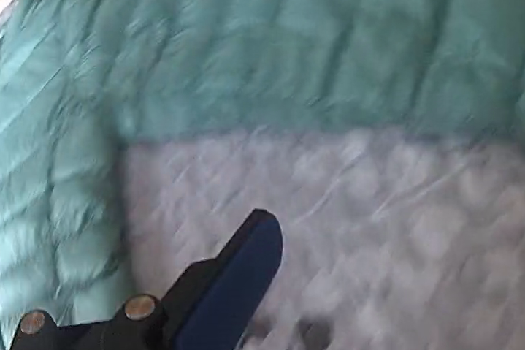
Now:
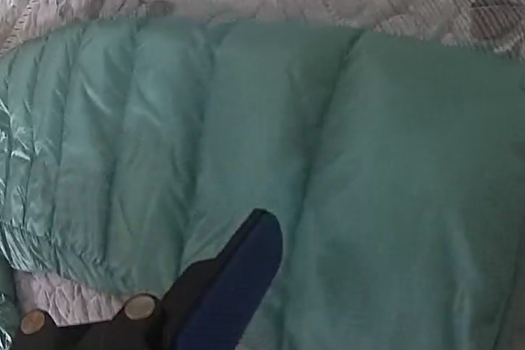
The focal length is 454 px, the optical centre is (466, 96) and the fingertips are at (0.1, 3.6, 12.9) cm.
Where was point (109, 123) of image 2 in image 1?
[347, 7]
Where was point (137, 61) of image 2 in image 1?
out of view
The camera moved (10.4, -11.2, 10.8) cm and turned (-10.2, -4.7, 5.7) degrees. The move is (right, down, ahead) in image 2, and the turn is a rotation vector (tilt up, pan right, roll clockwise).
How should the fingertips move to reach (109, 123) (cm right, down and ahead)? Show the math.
Same point in image 1: (347, 7)
Lens distortion: too large to triangulate
Depth ≈ 14.8 cm
Right of the camera ≈ -15.2 cm
Down from the camera ≈ 1.2 cm
Offset = (right, down, depth) - fingertips = (-15.2, 1.2, 14.8) - (0.1, 3.6, 12.9) = (-15.3, -2.4, 1.9) cm
Is that point where the fingertips would close? no
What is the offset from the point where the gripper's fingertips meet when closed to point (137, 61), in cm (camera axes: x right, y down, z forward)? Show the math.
Same point in image 1: out of view, so can't triangulate
Depth ≈ 15.2 cm
Right of the camera ≈ -13.7 cm
Down from the camera ≈ -1.5 cm
Offset = (right, down, depth) - fingertips = (-13.7, -1.5, 15.2) - (0.1, 3.6, 12.9) = (-13.8, -5.1, 2.3) cm
Is that point where the fingertips would close? no
